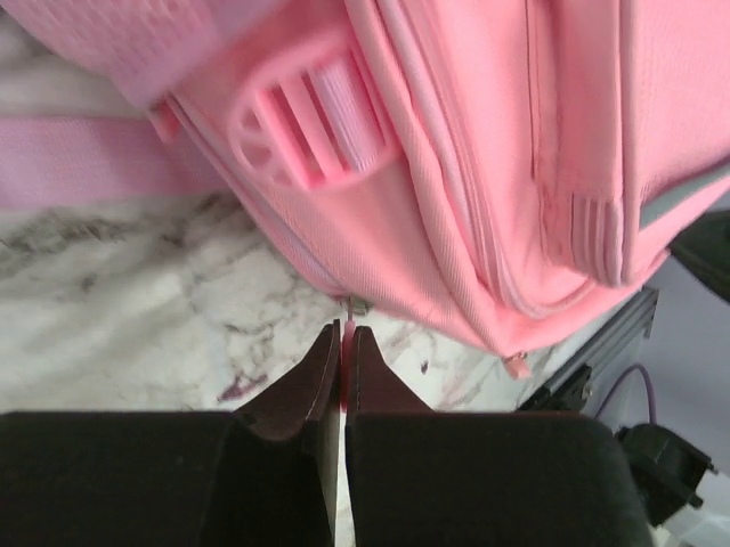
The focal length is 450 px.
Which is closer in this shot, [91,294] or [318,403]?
[318,403]

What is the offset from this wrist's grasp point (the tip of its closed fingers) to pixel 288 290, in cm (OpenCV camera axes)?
(-3.4, -1.3, 7.4)

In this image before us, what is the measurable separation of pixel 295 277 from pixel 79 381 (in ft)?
0.330

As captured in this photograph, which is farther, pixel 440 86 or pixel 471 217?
pixel 471 217

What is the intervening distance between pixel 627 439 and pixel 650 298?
0.303 meters

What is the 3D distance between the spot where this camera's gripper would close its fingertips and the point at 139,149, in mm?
101

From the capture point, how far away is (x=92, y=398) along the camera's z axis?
0.575 feet

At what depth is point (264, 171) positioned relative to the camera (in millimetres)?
113

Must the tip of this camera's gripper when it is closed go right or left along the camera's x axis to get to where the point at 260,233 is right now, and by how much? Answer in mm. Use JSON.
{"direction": "left", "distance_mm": 42}

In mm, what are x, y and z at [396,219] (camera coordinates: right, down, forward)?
(8, -17, 124)

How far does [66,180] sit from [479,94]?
0.441ft

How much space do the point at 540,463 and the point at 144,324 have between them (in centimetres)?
18.1

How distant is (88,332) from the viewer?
167mm

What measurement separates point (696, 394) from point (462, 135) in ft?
2.589

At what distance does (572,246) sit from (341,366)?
0.088 metres

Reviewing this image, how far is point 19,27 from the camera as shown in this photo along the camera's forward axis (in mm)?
130

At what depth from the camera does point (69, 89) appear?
0.141m

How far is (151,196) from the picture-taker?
16.7cm

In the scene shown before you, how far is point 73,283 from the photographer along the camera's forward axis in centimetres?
15.8

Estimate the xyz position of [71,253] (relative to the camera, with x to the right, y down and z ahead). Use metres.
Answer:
(-0.104, -0.009, 0.155)

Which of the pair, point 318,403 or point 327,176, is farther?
point 327,176

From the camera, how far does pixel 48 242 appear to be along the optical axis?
0.150 metres

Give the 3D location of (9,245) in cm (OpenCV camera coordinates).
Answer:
(-11.6, -1.1, 14.3)

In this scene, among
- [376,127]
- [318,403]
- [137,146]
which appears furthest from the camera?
[137,146]

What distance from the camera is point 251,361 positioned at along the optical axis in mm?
221

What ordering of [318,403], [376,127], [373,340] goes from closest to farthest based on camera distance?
[318,403], [376,127], [373,340]

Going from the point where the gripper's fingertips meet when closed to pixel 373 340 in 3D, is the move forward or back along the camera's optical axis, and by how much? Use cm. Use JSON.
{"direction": "back", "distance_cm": 2.2}
